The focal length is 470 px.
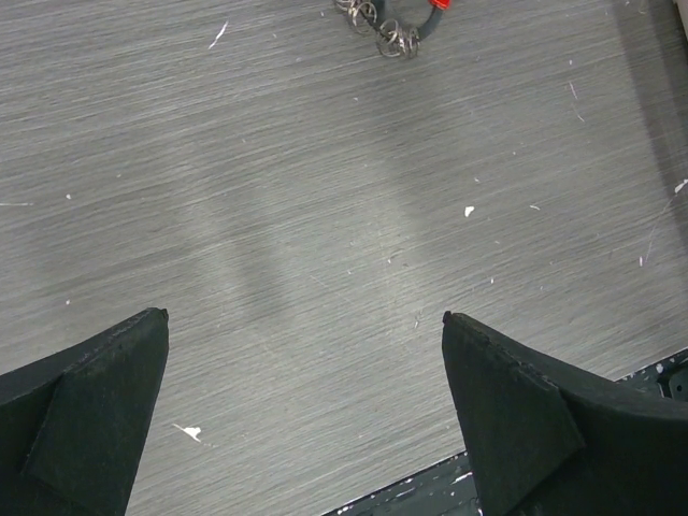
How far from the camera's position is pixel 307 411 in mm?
357

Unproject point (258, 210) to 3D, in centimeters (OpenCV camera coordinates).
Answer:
(-6.5, -3.6, 34.7)

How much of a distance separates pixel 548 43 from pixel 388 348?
30.5 centimetres

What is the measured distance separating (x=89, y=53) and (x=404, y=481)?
403 millimetres

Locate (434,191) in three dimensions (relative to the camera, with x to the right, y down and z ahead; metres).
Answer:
(0.074, -0.054, 0.390)

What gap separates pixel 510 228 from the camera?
0.411 metres

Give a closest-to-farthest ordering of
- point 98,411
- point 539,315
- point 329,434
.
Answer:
point 98,411
point 329,434
point 539,315

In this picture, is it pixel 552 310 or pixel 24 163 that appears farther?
pixel 552 310

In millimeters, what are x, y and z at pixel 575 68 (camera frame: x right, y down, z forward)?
(208, -171, 432)

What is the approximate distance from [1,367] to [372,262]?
27.4 centimetres

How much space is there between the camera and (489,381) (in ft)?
0.366

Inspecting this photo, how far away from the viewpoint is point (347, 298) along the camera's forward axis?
36.7 cm

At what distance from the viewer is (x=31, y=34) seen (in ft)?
0.991

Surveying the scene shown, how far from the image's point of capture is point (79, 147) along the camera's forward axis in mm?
310

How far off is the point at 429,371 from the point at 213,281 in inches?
7.47

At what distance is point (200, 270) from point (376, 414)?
0.589ft

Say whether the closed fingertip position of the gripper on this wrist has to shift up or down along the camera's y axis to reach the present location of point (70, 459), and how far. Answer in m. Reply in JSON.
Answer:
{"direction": "down", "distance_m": 0.020}

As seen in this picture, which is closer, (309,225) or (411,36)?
(309,225)

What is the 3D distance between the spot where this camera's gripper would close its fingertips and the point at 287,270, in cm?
20.7

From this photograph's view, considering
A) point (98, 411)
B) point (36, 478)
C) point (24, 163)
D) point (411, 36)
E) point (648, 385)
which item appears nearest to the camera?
point (36, 478)

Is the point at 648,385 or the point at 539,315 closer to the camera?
the point at 539,315

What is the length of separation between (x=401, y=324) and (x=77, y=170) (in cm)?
26.7

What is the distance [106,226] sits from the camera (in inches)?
12.42

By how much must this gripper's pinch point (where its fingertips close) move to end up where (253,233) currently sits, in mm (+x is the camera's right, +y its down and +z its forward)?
(-55, -37, 197)

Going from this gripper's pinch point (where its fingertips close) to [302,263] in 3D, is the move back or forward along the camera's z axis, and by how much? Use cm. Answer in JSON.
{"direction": "forward", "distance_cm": 20.8}

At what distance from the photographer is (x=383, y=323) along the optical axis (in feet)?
1.232

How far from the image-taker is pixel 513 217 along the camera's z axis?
1.351 ft
